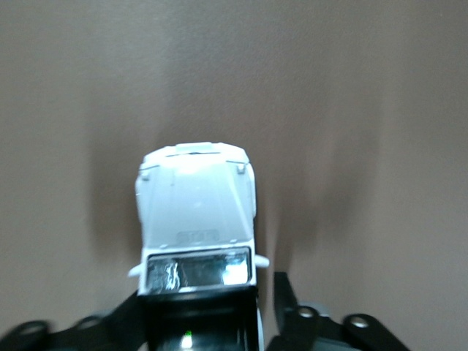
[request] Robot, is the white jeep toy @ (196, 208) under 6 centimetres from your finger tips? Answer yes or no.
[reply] No.
